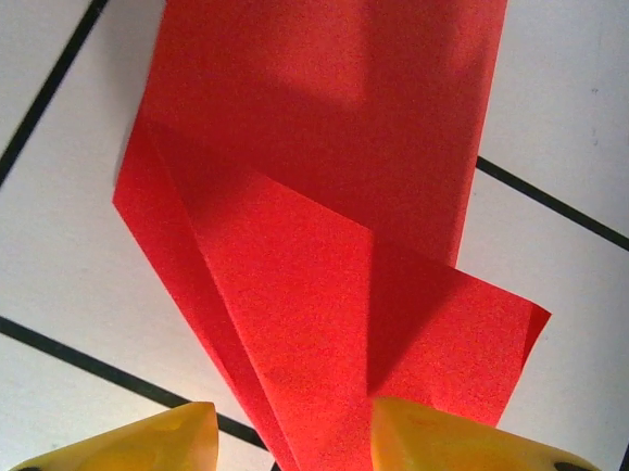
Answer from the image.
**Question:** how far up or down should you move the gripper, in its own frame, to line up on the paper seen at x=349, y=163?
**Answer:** up: 0.044 metres

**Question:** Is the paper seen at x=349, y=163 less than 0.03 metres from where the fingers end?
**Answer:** no

